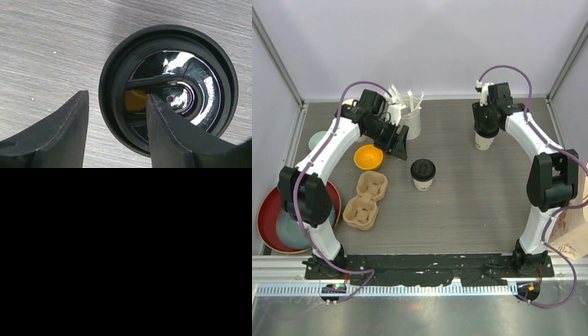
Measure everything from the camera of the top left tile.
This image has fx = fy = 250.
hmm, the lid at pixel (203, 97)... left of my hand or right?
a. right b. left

a

